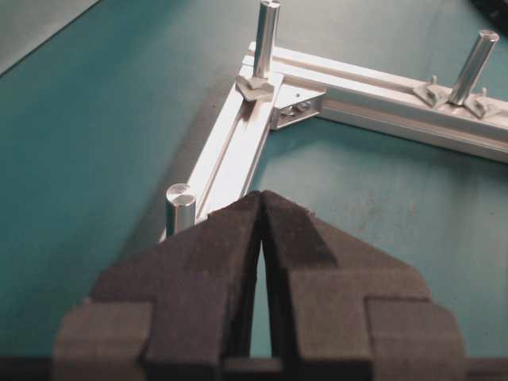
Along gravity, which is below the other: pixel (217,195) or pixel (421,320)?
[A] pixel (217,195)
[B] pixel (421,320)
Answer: A
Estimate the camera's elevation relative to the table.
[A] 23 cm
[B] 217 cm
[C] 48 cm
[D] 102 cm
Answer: A
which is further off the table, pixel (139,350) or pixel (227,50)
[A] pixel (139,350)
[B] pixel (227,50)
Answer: A
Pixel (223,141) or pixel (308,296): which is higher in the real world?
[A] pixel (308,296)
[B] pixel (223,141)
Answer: A
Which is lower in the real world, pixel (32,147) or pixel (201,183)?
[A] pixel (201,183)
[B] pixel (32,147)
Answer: B
